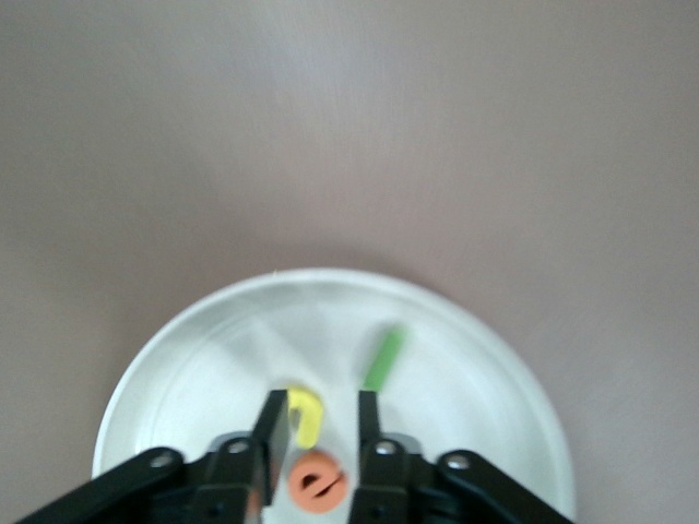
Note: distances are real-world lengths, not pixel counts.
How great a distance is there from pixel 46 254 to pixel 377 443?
180mm

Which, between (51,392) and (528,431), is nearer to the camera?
(528,431)

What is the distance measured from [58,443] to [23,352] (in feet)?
0.159

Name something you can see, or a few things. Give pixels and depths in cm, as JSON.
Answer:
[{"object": "beige plate", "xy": [198, 361], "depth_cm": 18.5}]

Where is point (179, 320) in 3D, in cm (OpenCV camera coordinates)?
(-7.0, 2.3, 17.0)

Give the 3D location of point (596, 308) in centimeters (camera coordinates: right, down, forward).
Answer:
(11.0, 2.0, 18.8)

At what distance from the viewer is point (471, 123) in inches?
7.23

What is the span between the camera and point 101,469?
0.597ft

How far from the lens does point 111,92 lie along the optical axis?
19.0cm

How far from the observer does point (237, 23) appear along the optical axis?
7.26 inches

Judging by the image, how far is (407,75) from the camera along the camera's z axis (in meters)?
0.183

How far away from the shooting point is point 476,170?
0.185m

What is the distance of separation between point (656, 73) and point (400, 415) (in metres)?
0.185

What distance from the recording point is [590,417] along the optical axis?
0.633ft

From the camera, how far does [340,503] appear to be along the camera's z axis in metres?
0.194

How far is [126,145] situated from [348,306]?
0.125 metres

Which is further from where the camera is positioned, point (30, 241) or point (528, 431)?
point (30, 241)
